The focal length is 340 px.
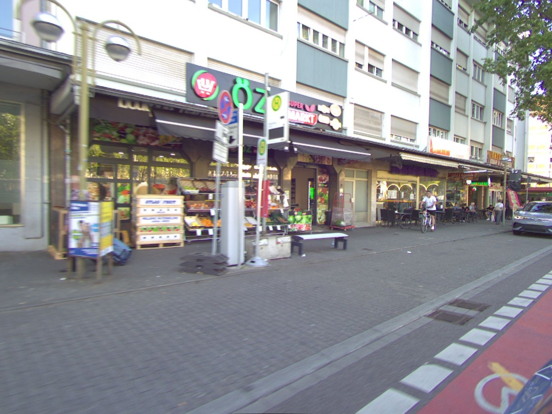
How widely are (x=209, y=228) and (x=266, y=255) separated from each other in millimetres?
2458

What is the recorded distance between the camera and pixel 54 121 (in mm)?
7852

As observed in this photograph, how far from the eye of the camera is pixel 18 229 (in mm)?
7578

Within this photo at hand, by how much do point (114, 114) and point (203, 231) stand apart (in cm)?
458

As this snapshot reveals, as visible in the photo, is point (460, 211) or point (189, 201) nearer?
point (189, 201)

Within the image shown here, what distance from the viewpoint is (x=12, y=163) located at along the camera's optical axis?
7.45m

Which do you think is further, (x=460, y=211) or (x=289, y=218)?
(x=460, y=211)

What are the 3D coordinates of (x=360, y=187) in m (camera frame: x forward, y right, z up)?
(16.43, 4.05, 0.90)

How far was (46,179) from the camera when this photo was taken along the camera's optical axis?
788 centimetres

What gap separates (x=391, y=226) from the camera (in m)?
15.9

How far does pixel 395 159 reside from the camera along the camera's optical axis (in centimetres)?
1761

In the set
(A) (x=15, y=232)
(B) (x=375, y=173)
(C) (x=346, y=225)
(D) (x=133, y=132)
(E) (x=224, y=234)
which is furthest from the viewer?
(B) (x=375, y=173)

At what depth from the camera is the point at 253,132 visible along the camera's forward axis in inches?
354

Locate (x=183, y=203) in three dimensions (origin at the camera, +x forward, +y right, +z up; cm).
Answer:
(902, -246, 10)

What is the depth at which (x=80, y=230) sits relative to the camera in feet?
18.0

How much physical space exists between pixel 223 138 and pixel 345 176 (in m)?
9.61

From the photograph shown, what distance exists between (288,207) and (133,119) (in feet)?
22.9

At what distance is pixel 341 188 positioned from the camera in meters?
15.0

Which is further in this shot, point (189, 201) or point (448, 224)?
point (448, 224)

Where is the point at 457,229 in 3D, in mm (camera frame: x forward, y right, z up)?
(16261, 8545, -1017)

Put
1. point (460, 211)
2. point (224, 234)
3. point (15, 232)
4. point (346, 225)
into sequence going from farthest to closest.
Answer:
point (460, 211), point (346, 225), point (15, 232), point (224, 234)

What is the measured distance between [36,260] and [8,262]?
17.7 inches

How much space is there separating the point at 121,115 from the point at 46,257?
10.6 ft
